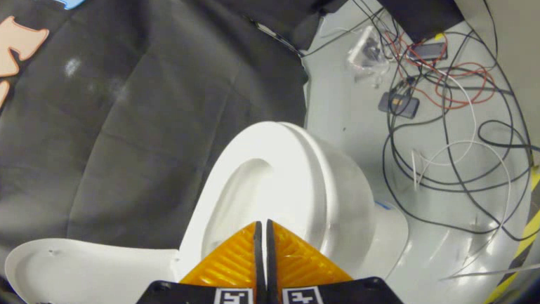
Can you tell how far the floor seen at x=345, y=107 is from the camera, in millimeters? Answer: 669 mm
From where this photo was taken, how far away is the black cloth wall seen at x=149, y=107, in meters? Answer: 0.649 m
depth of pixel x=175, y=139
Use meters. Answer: 0.697 m
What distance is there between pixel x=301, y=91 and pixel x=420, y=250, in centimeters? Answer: 92.1 cm
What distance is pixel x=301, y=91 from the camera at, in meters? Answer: 1.055 m
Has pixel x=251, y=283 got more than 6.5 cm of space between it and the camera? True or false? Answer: true
